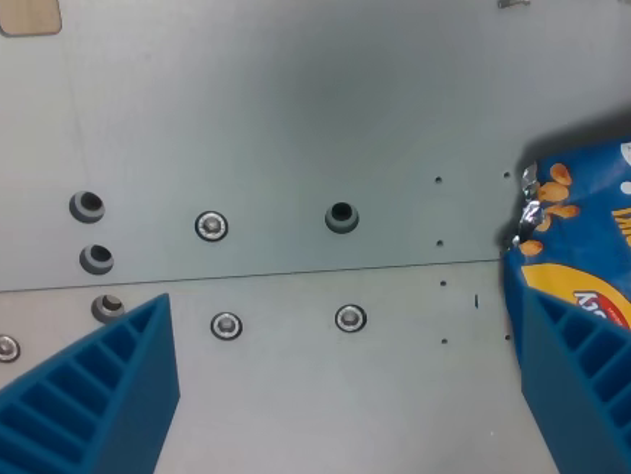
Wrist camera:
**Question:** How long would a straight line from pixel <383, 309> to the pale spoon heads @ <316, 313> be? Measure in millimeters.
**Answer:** no pale spoon heads in view

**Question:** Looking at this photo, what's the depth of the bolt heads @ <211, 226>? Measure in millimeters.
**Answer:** 469 millimeters

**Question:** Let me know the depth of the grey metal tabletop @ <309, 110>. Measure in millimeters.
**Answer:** 443 millimeters

